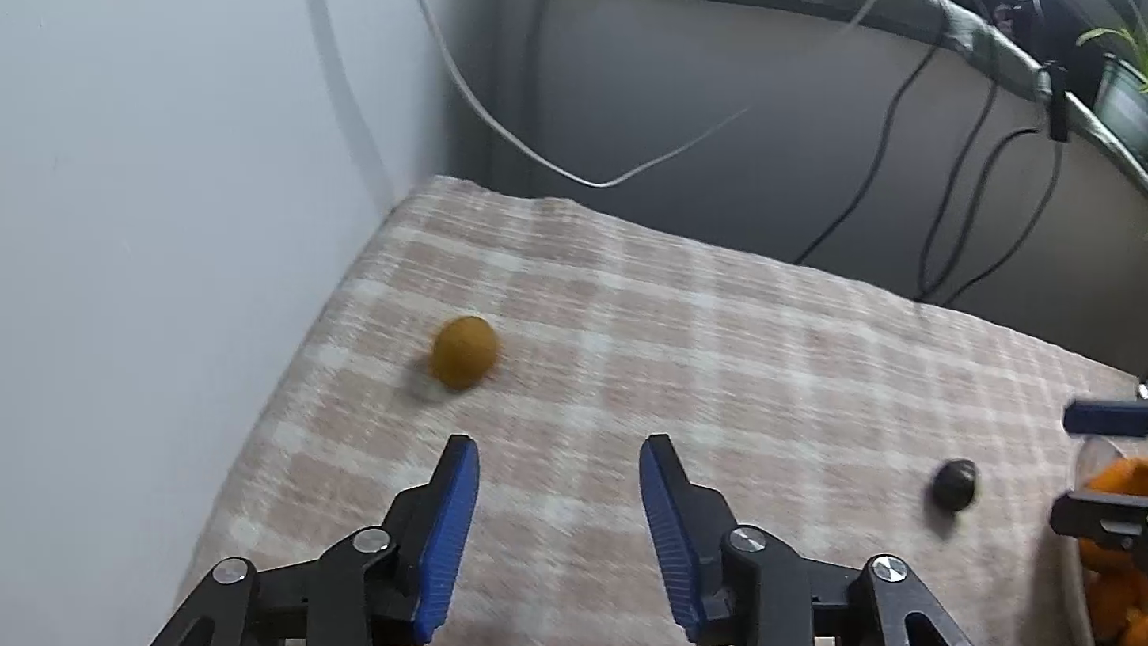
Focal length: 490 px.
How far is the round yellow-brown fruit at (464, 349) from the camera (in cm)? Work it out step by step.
True size: about 2.8 cm
Edges: (439, 379), (488, 323)
Size in pixels = sqrt((488 - 439)^2 + (379 - 323)^2) = 74 px
Distance from the camera = focal length * true size / size in pixels = 490 * 2.8 / 74 = 18.5 cm
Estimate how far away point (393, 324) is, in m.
0.194
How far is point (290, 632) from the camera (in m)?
0.063
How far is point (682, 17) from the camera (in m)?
0.297
